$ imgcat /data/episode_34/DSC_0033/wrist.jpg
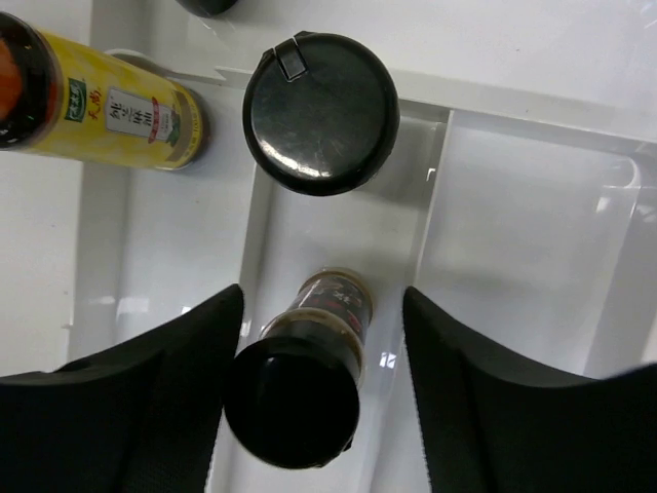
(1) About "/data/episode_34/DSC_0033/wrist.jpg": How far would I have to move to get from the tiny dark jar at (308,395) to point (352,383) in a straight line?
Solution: Approximately 12 mm.
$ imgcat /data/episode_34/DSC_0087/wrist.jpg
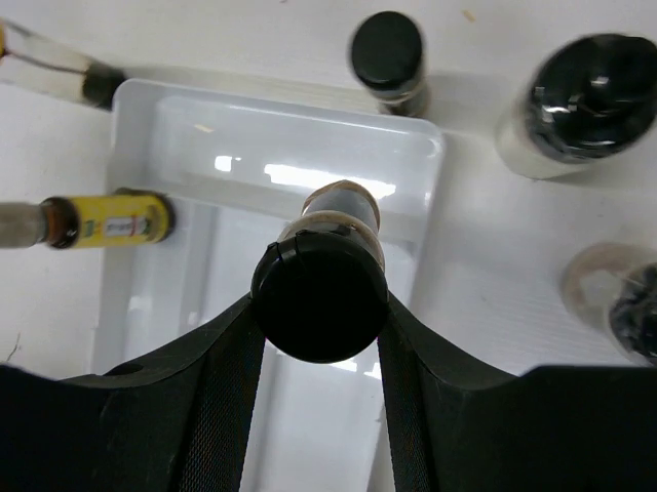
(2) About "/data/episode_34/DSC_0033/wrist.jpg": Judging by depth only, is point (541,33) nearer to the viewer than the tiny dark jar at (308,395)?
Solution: No.
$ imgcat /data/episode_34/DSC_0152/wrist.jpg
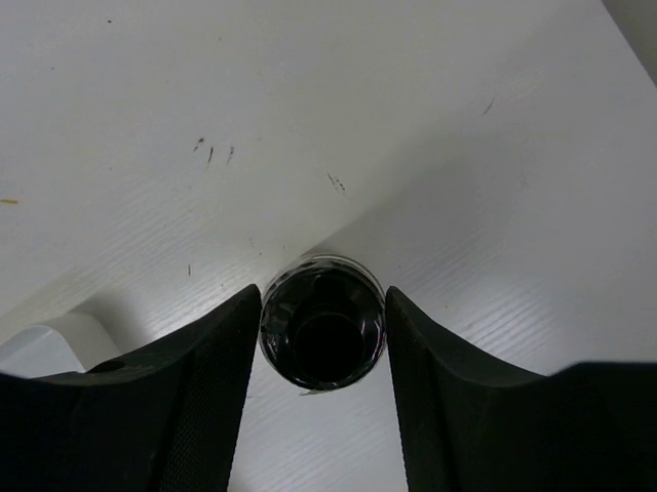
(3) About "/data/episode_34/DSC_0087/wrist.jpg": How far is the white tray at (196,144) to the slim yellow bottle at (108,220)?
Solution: Approximately 106 mm.
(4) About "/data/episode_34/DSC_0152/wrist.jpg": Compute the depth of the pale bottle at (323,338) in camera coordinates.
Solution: Approximately 158 mm.
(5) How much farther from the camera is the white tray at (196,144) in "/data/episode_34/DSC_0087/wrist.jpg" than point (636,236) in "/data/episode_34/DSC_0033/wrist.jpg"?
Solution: 160 mm.
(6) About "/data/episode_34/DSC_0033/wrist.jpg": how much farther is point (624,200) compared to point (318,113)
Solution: Approximately 95 mm.
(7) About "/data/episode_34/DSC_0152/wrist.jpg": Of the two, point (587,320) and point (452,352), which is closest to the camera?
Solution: Point (452,352).
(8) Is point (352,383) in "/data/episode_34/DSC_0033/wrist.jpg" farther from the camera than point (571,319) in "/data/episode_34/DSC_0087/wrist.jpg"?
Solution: No.
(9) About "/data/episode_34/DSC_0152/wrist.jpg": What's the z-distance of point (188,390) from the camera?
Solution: Approximately 78 mm.
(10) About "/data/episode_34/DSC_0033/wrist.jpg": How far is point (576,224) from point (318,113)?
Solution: Approximately 161 mm.
